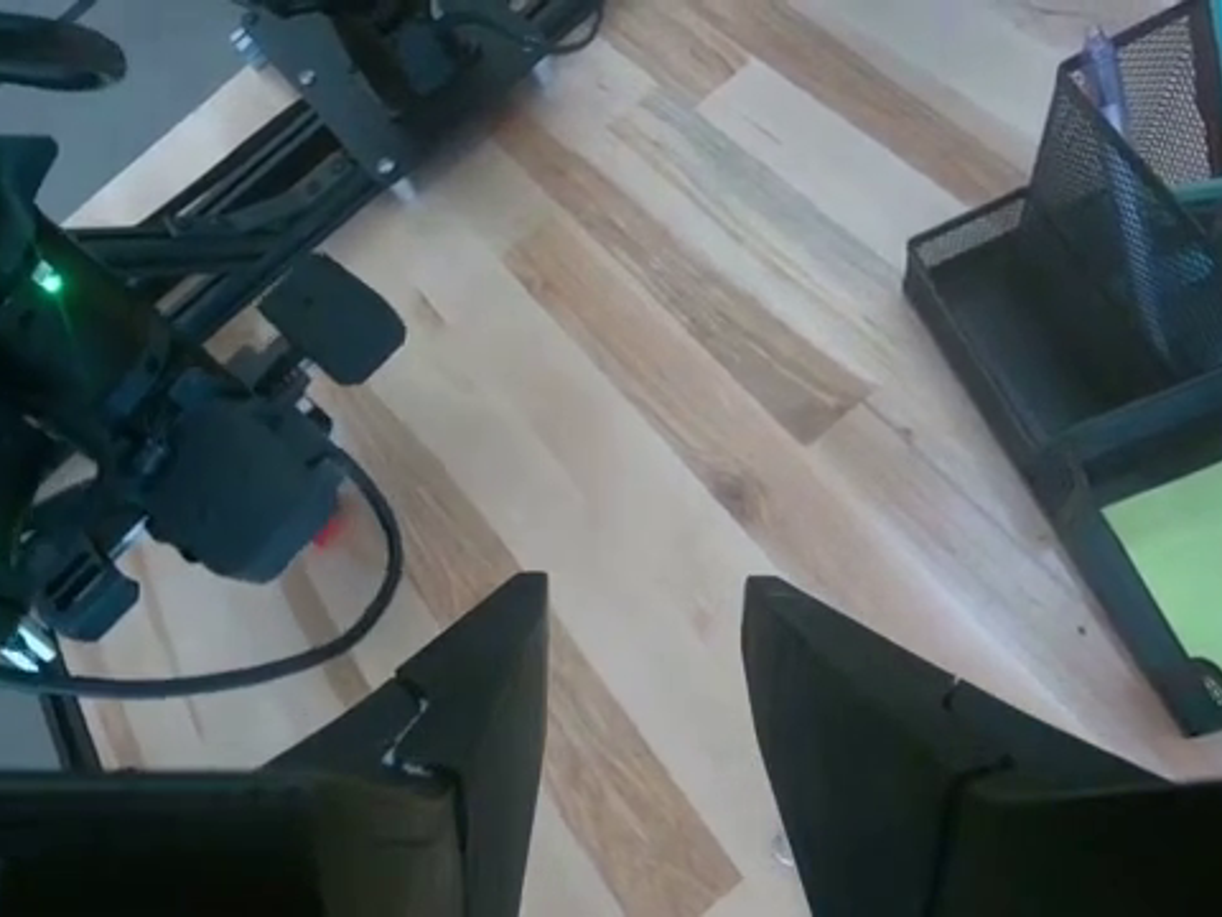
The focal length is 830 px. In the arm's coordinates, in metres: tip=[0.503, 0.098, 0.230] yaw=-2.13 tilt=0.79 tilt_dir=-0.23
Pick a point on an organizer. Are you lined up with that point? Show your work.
Organizer: pixel (1179, 332)
Where the gripper would land if it went straight down: (789, 724)
Error right in the image: about 0.145 m
Error up in the image: about 0.120 m
Image right, in the arm's axes = (cos(yaw), sin(yaw)) = (cos(-2.13), sin(-2.13)) = (-0.531, -0.848)
Image up, in the arm's axes = (-sin(yaw), cos(yaw)) = (0.848, -0.531)
Move = error right * image right + error up * image up = 0.145 * (-0.531, -0.848) + 0.120 * (0.848, -0.531) = (0.025, -0.187) m
New position = tip + move = (0.503, 0.098) + (0.025, -0.187) = (0.528, -0.089) m
Length of the move = sqrt(0.025^2 + (-0.187)^2) = 0.189 m
Lined up (within 0.02 m)? 0.189 >= 0.02, so no
